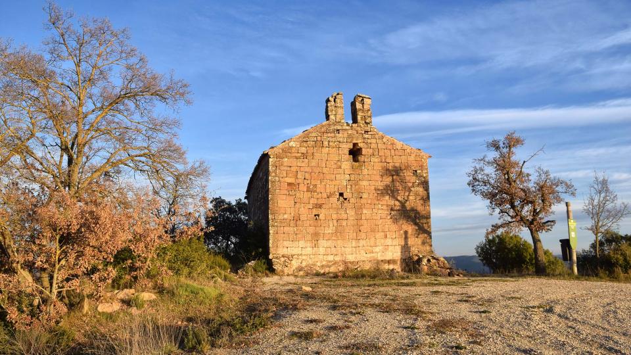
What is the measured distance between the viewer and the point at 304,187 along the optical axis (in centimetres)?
1689

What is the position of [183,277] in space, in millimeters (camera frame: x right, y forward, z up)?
(-3454, 12289, -2614)

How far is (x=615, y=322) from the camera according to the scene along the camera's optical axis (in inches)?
335

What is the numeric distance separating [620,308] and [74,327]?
35.9 ft

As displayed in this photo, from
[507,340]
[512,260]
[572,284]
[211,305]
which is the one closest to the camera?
[507,340]

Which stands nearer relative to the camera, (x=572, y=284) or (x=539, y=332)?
(x=539, y=332)

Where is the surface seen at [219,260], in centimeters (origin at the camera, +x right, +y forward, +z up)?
(-330, 1628, -287)

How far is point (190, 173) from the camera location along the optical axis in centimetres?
1455

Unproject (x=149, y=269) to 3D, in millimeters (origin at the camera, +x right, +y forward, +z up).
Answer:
(-4075, 11570, -2267)

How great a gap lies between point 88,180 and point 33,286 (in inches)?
147

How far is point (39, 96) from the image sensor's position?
480 inches

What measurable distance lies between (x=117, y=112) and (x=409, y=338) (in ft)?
35.3

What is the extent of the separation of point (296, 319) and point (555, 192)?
1359cm

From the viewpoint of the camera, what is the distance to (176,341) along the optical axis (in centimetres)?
797

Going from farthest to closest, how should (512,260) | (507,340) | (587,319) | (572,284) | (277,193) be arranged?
1. (512,260)
2. (277,193)
3. (572,284)
4. (587,319)
5. (507,340)

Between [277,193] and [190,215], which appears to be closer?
[190,215]

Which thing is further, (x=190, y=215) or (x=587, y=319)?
(x=190, y=215)

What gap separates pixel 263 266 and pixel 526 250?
45.0ft

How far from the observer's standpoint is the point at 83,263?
30.6ft

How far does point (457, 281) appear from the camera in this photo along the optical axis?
14.7m

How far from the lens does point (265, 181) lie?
57.4ft

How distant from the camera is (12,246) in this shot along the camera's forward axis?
30.4 feet

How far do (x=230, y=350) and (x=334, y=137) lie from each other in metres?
11.4
